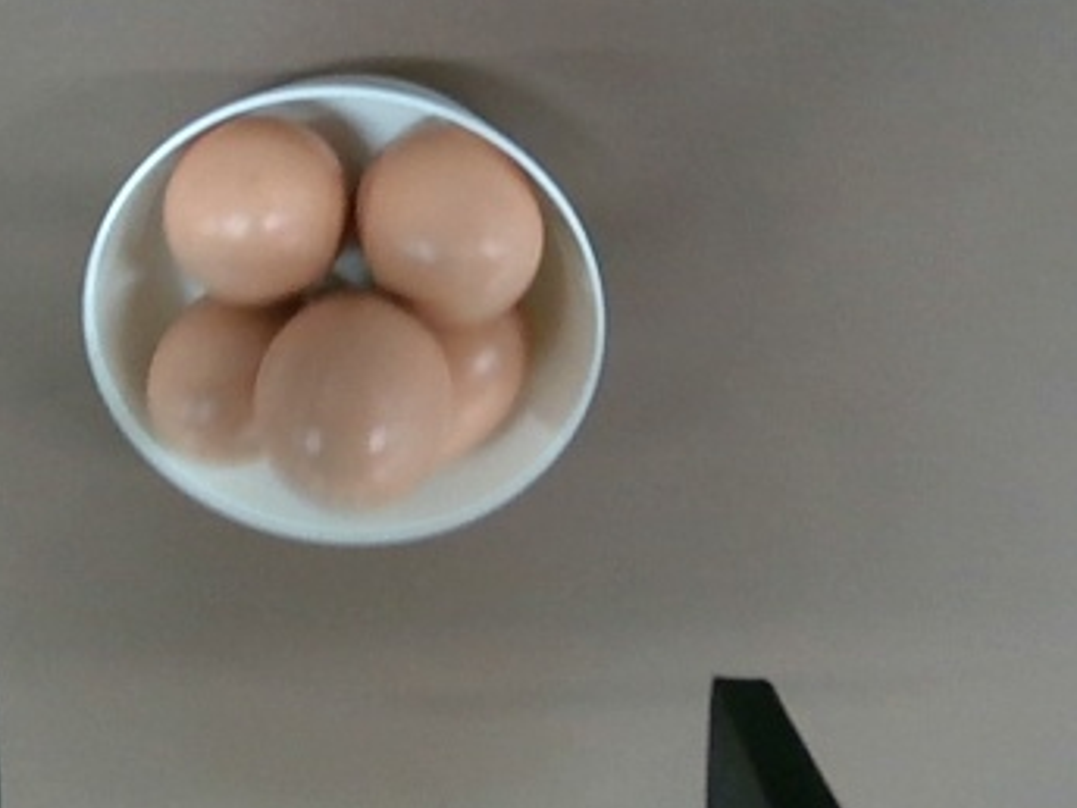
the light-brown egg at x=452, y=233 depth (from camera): 26.3 centimeters
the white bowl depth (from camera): 29.1 centimeters
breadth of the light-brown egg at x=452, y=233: 4.5 centimeters
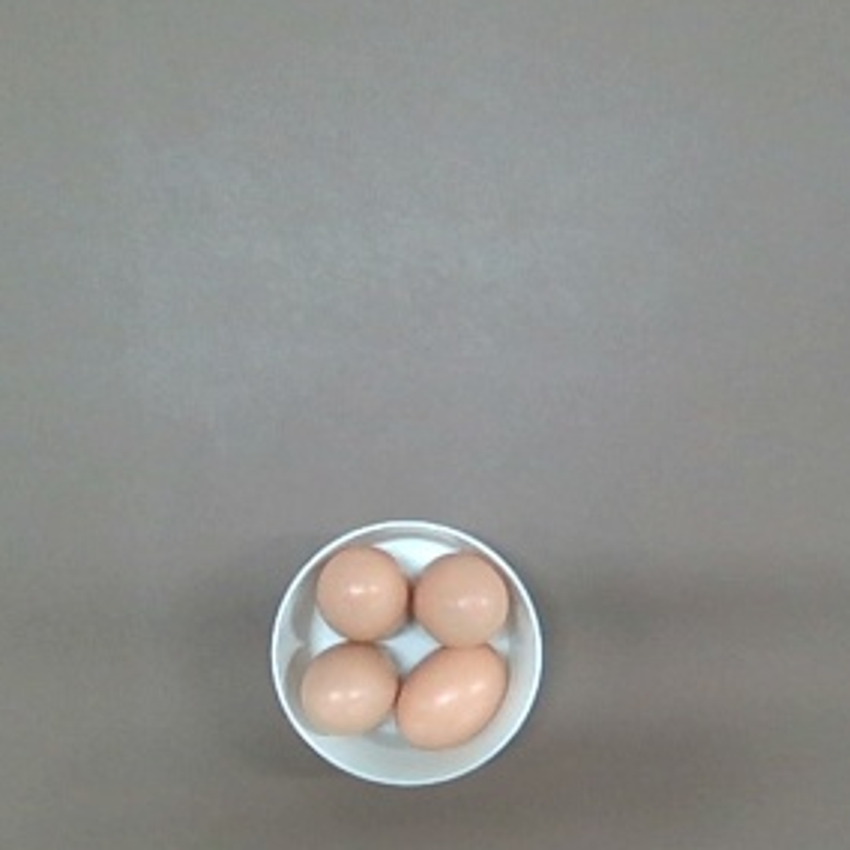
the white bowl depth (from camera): 52.7 centimeters
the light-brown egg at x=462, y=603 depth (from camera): 50.3 centimeters
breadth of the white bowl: 12.0 centimeters
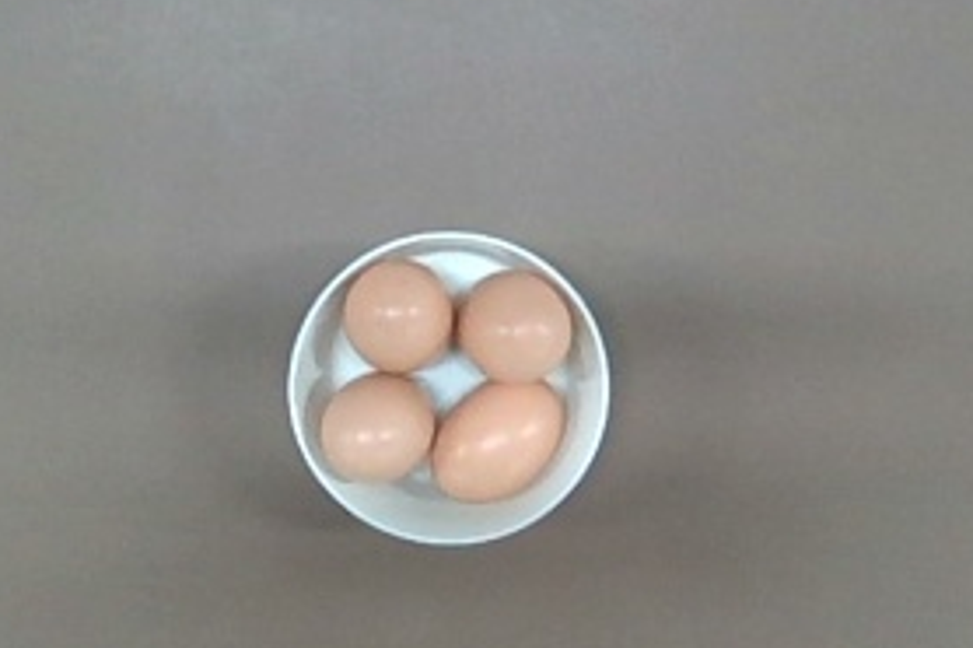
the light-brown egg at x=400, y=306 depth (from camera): 49.7 centimeters
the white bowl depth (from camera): 52.1 centimeters
